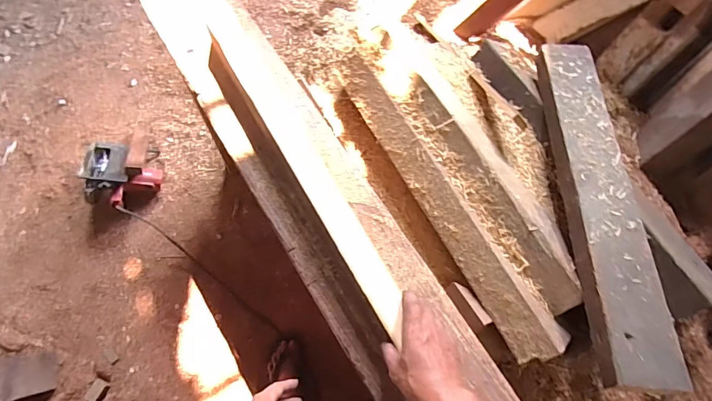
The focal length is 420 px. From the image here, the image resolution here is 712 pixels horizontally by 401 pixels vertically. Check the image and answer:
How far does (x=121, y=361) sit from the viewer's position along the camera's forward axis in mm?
1295

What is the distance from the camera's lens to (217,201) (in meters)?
1.461

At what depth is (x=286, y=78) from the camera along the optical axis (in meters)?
0.898

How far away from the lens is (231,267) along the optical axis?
4.650ft

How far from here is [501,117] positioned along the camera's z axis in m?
1.026

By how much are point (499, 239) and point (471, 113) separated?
0.329m

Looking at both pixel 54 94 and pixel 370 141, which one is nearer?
pixel 370 141

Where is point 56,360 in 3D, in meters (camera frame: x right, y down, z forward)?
(-0.929, 0.497, 1.289)

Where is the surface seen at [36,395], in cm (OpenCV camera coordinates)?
(-93.3, 56.8, 121.1)

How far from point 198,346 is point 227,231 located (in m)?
0.383

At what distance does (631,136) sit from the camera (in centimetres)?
105.2

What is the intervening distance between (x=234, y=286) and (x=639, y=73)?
132.9 centimetres

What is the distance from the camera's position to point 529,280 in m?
0.803

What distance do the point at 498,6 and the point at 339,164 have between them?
811 millimetres

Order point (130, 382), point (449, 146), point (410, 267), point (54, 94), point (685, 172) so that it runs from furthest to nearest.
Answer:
1. point (54, 94)
2. point (130, 382)
3. point (685, 172)
4. point (449, 146)
5. point (410, 267)

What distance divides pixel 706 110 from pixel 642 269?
0.437 meters

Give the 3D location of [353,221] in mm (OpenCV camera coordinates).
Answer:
(-4, 34, 677)

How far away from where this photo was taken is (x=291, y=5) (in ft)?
5.781

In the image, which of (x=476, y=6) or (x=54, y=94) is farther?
(x=54, y=94)

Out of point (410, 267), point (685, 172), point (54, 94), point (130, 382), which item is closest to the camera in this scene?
point (410, 267)

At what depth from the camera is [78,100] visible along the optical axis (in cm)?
161.7

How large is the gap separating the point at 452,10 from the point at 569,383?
117.2cm

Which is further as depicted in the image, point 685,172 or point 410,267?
point 685,172
